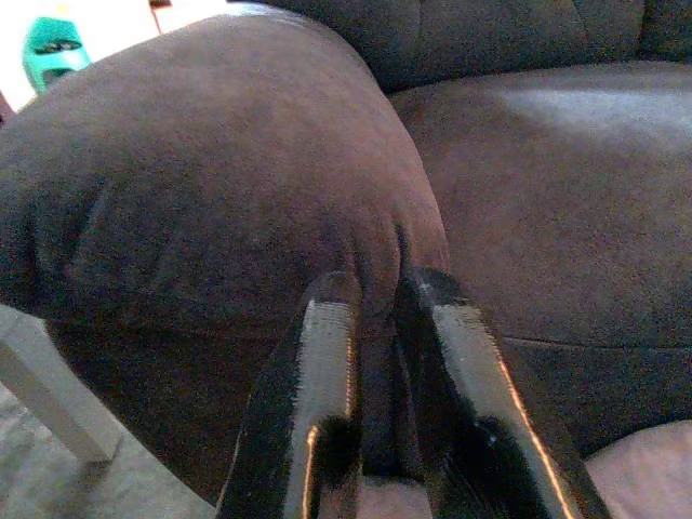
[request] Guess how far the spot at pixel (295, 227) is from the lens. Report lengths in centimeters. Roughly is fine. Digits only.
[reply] 20
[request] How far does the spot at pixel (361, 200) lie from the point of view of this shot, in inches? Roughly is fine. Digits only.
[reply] 8
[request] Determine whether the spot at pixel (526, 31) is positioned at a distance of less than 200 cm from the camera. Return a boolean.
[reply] True
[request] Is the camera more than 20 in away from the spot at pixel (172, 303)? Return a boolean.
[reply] False
